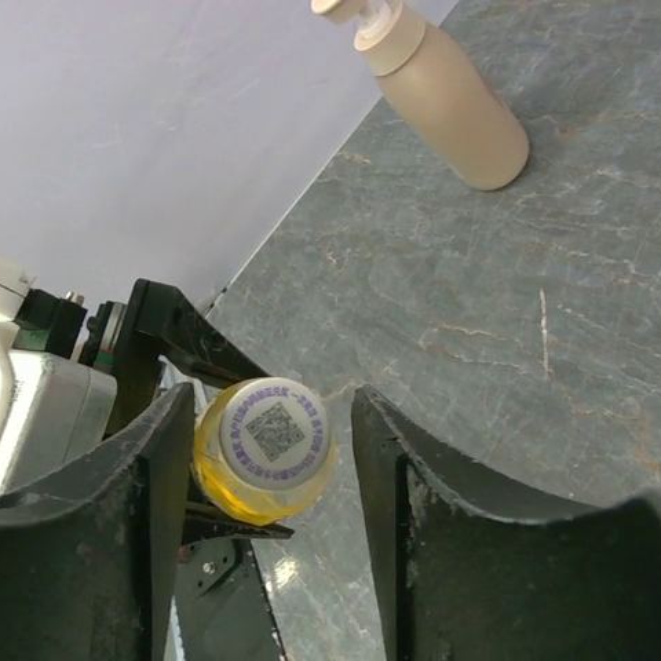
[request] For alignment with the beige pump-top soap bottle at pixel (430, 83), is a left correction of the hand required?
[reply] No
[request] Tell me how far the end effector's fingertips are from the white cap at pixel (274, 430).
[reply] 0.013 m
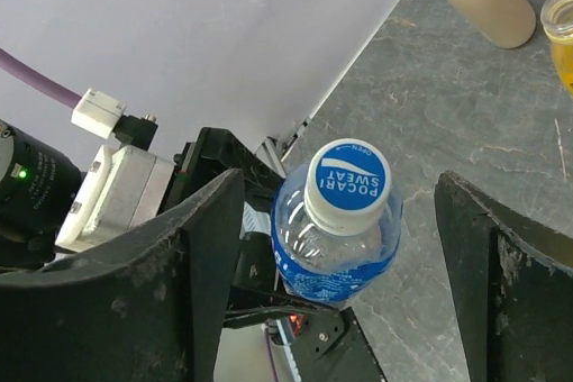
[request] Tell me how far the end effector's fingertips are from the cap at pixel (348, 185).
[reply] 0.005 m
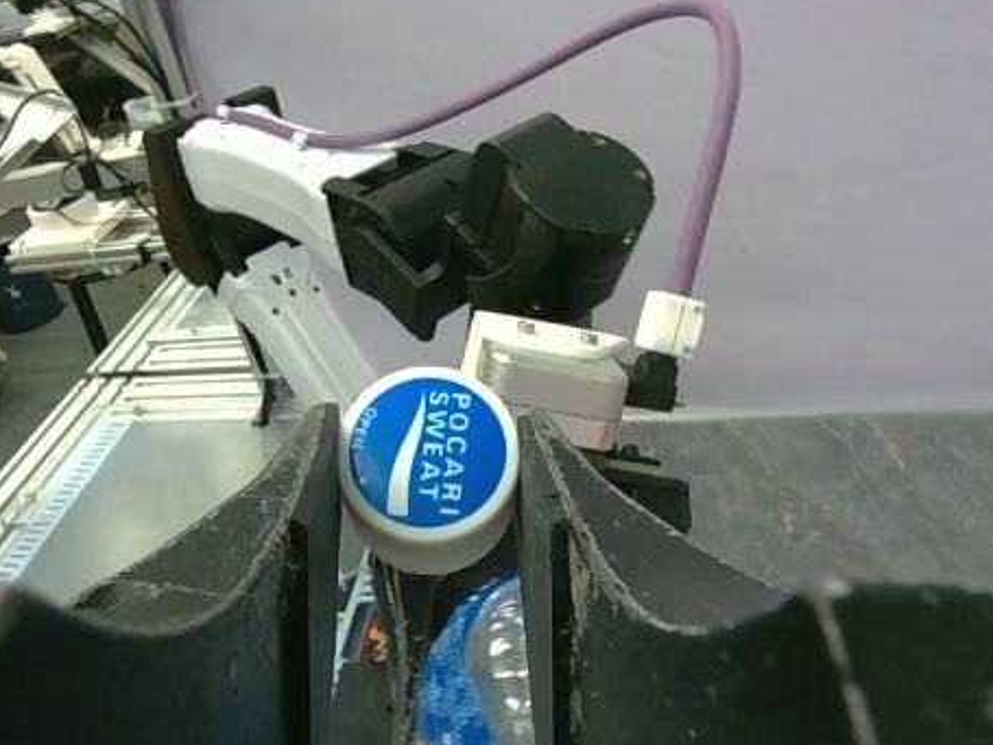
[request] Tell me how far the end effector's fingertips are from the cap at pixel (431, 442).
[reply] 0.020 m
